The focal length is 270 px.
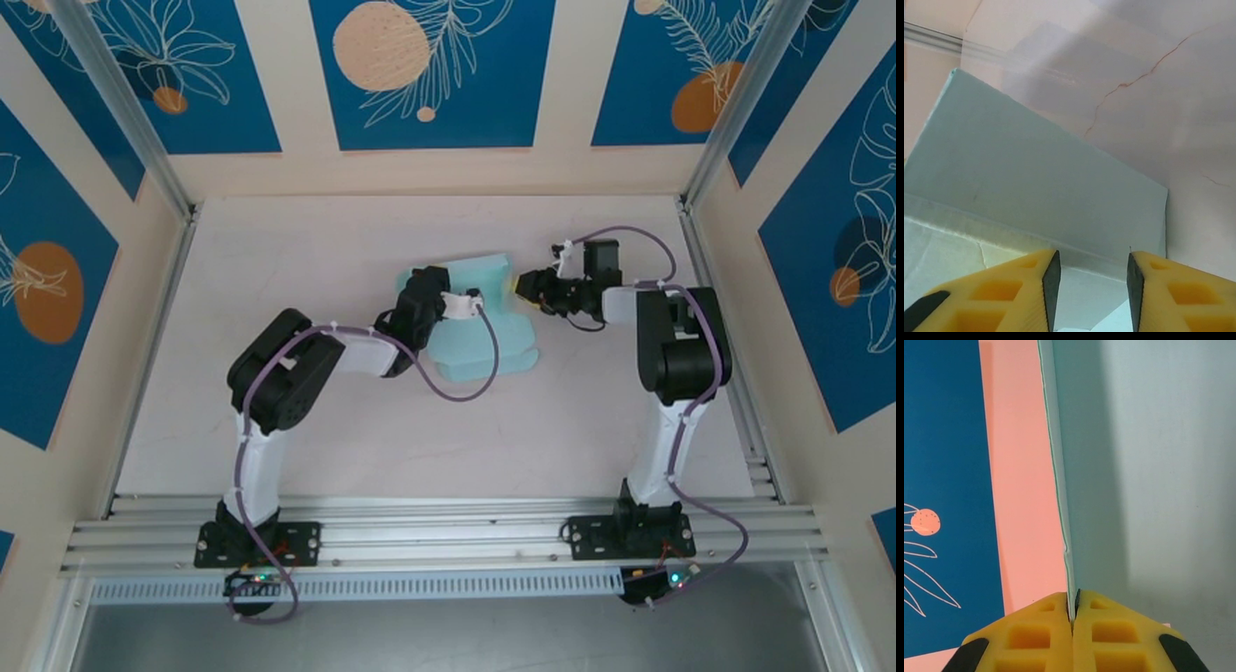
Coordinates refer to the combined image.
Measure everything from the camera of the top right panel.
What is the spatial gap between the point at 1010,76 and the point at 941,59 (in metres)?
0.513

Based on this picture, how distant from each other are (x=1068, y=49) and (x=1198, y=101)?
0.453 ft

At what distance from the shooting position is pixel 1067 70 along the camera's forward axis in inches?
8.66

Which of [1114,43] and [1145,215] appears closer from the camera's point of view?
[1145,215]

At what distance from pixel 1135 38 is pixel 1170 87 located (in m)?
0.044

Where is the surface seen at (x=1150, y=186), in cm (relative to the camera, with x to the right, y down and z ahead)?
(3.7, 0.9, 12.2)

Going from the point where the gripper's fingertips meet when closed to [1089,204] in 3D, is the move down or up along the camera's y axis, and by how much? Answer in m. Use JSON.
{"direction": "up", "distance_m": 0.018}

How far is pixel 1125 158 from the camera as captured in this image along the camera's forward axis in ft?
0.501

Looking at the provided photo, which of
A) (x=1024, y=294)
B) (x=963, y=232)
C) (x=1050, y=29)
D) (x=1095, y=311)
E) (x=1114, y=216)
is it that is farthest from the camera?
(x=1050, y=29)

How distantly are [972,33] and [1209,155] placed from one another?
0.630 meters

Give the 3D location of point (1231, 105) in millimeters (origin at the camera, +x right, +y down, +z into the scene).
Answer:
(63, -24, 102)

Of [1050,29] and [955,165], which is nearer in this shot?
[955,165]

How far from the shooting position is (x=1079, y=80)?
0.203 metres

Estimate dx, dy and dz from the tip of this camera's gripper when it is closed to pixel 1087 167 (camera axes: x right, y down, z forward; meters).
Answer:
(-0.001, -0.033, 0.016)

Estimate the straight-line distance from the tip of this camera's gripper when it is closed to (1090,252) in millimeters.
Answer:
9

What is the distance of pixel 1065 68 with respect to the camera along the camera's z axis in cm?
22.3

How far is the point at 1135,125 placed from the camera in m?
0.147

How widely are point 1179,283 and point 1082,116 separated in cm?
14.5

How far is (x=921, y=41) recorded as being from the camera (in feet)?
2.340

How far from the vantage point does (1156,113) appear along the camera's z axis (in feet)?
0.444

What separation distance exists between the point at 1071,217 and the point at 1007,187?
26 millimetres

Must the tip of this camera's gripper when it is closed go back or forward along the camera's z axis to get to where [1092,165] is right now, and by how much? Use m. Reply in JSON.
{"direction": "forward", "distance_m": 0.018}

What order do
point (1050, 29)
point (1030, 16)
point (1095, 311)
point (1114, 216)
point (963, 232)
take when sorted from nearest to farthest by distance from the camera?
point (963, 232)
point (1114, 216)
point (1095, 311)
point (1050, 29)
point (1030, 16)

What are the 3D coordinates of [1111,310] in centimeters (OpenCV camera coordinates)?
(2.1, 7.3, 13.4)

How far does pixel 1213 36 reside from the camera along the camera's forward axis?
11.1 cm

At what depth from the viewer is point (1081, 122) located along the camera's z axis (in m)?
0.196

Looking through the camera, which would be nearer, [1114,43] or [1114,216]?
[1114,216]
